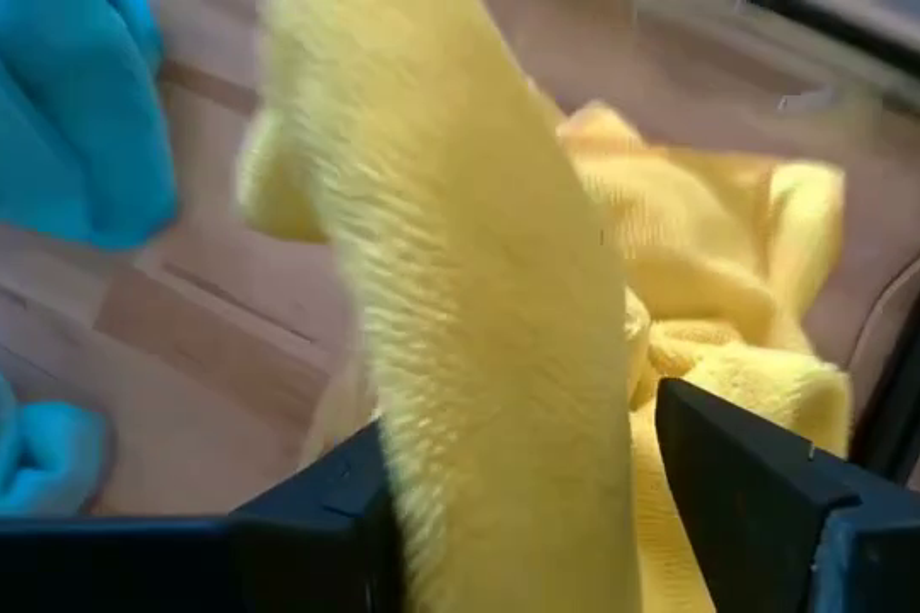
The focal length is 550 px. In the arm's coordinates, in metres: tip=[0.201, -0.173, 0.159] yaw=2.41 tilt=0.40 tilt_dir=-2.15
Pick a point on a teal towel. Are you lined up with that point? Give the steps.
Teal towel: pixel (63, 154)
Going straight down, the gripper lands at: (563, 401)
Gap right in the picture ≈ -0.236 m
Gap up in the picture ≈ 0.097 m
Picture right, in the arm's axes = (cos(yaw), sin(yaw)) = (cos(2.41), sin(2.41)) = (-0.744, 0.668)
Picture up, in the arm's axes = (-sin(yaw), cos(yaw)) = (-0.668, -0.744)
Move = gap right × picture right + gap up × picture up = -0.236 × (-0.744, 0.668) + 0.097 × (-0.668, -0.744) = (0.111, -0.230) m
Target = tip + move = (0.201, -0.173) + (0.111, -0.230) = (0.312, -0.403) m
Distance to move = √(0.111² + (-0.230)²) = 0.255 m
Lined up (within 0.02 m)? 0.255 ≥ 0.02, so no
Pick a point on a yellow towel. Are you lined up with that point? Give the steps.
Yellow towel: pixel (404, 150)
Going straight down, the gripper lands at: (563, 401)
Gap right in the picture ≈ -0.023 m
Gap up in the picture ≈ 0.039 m
Picture right, in the arm's axes = (cos(yaw), sin(yaw)) = (cos(2.41), sin(2.41)) = (-0.744, 0.668)
Picture up, in the arm's axes = (-sin(yaw), cos(yaw)) = (-0.668, -0.744)
Move = gap right × picture right + gap up × picture up = -0.023 × (-0.744, 0.668) + 0.039 × (-0.668, -0.744) = (-0.009, -0.044) m
Target = tip + move = (0.201, -0.173) + (-0.009, -0.044) = (0.192, -0.217) m
Distance to move = √((-0.009)² + (-0.044)²) = 0.045 m
Lined up (within 0.02 m)? 0.045 ≥ 0.02, so no
